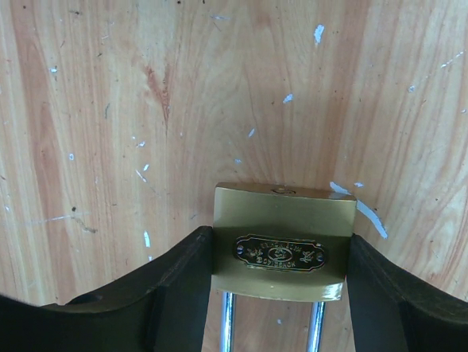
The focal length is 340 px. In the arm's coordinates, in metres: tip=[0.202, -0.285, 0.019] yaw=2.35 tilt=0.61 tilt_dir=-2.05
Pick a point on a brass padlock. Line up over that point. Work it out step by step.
Brass padlock: pixel (283, 219)
Going straight down, the gripper lands at: (280, 237)
Offset right in the picture: about 0.003 m
Offset up in the picture: about 0.013 m
Picture right, in the arm's axes = (cos(yaw), sin(yaw)) = (cos(2.35), sin(2.35)) = (-0.703, 0.711)
Picture up, in the arm's axes = (-sin(yaw), cos(yaw)) = (-0.711, -0.703)
Move = offset right * picture right + offset up * picture up = 0.003 * (-0.703, 0.711) + 0.013 * (-0.711, -0.703) = (-0.011, -0.007) m
Goal = tip + move = (0.202, -0.285) + (-0.011, -0.007) = (0.191, -0.292) m
Distance to move = sqrt((-0.011)^2 + (-0.007)^2) = 0.013 m
Already lined up (within 0.02 m)? 0.013 < 0.02, so yes
